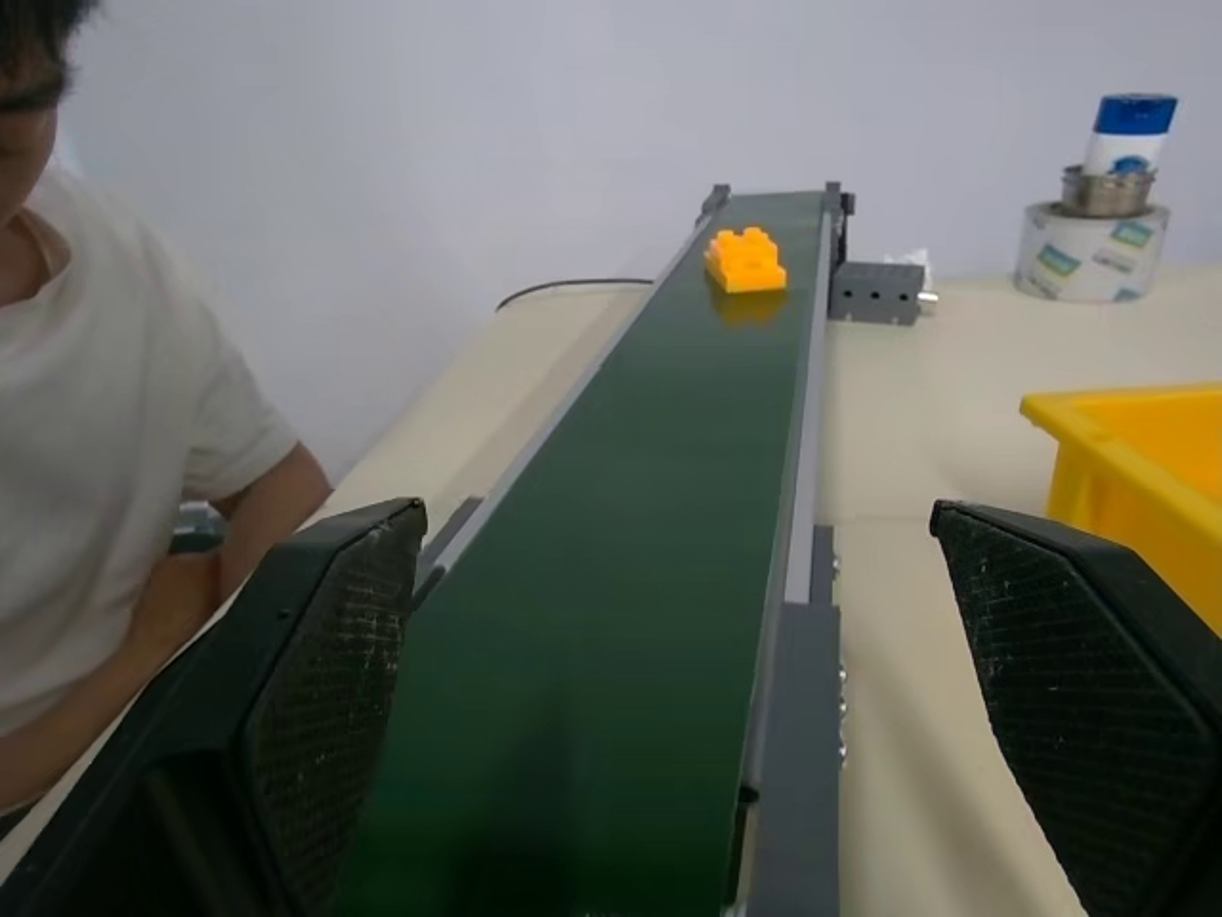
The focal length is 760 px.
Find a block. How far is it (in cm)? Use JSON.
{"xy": [749, 258], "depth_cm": 42.1}
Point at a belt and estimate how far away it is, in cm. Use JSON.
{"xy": [652, 572], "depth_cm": 19.5}
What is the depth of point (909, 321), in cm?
52.8
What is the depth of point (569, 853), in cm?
12.4
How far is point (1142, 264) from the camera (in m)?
0.526
